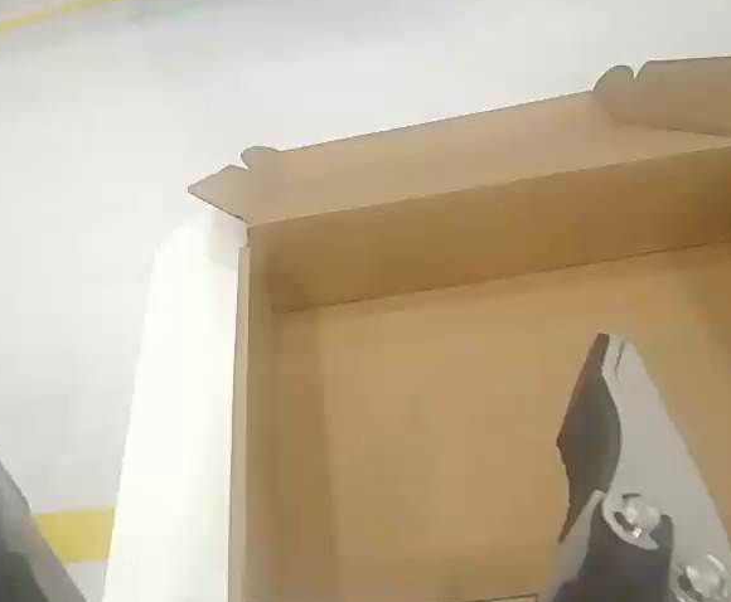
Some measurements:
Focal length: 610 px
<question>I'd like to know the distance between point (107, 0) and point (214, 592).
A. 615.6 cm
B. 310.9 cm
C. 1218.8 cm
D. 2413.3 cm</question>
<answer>B. 310.9 cm</answer>
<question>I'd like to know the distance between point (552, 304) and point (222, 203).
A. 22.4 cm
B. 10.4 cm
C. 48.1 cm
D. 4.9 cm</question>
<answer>A. 22.4 cm</answer>
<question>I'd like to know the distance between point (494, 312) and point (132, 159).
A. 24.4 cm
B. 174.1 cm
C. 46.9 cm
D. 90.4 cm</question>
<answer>B. 174.1 cm</answer>
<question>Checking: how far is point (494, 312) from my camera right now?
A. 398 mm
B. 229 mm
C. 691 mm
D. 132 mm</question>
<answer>A. 398 mm</answer>
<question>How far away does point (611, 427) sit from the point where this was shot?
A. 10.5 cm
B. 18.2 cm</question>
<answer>A. 10.5 cm</answer>
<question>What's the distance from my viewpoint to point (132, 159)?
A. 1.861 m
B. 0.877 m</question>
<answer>A. 1.861 m</answer>
